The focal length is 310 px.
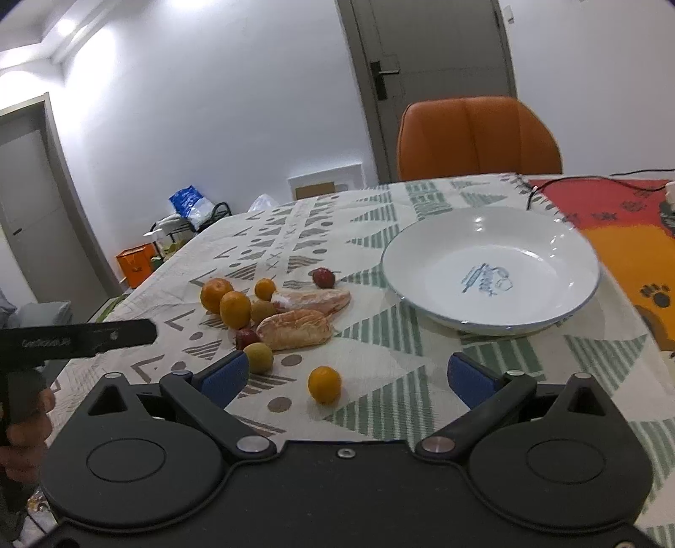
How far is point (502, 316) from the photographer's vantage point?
9.22 inches

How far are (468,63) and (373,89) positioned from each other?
55.9cm

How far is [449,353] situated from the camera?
0.224 m

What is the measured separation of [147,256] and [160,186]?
56.1 centimetres

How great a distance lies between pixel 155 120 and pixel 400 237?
2178 mm

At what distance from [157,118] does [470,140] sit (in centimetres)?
199.1

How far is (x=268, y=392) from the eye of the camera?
0.228 metres

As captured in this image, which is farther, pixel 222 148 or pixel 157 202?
pixel 157 202

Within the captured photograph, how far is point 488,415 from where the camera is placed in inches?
2.56

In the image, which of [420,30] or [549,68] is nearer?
[549,68]

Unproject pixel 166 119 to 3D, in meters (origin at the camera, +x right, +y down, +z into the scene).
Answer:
(-1.204, -1.066, 1.665)

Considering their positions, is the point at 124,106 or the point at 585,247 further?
the point at 124,106

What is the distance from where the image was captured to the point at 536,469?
43mm

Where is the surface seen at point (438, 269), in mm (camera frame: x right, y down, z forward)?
(94, -9, 312)

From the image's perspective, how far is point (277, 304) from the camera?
1.020 feet

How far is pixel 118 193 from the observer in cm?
199.8

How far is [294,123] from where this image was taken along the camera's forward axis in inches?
64.42
